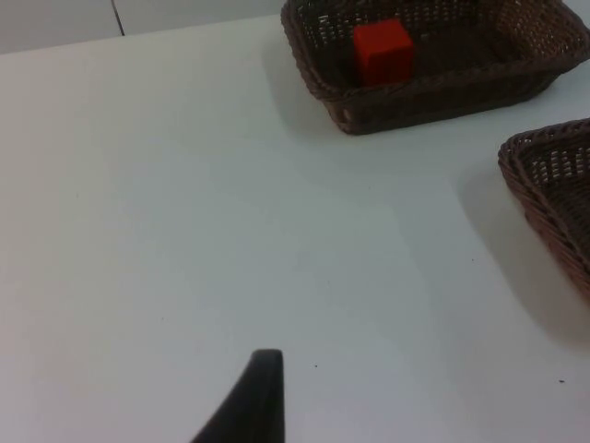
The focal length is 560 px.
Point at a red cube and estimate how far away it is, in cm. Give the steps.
Position in the image: (383, 45)
Edge pixels: (356, 56), (413, 48)
Span in the image = √((413 − 356)² + (56 − 48)²) = 58 px
True span ≈ 5.7 cm
Distance from the camera = focal length × true span / span in the image = 560 × 5.7 / 58 = 55.0 cm
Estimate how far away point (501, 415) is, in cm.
39.8
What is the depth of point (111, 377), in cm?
42.9
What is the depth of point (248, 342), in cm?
44.3
